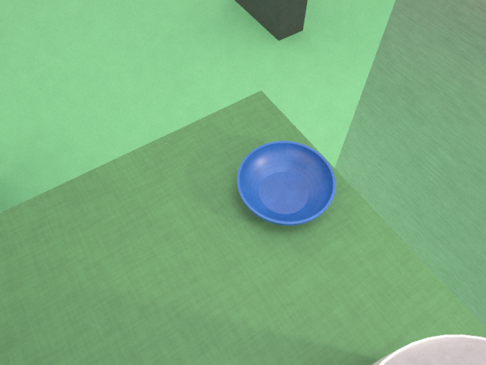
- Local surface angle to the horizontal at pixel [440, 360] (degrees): 86
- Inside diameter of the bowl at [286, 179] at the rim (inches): 5.3
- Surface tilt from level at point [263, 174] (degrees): 31
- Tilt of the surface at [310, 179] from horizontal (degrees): 34
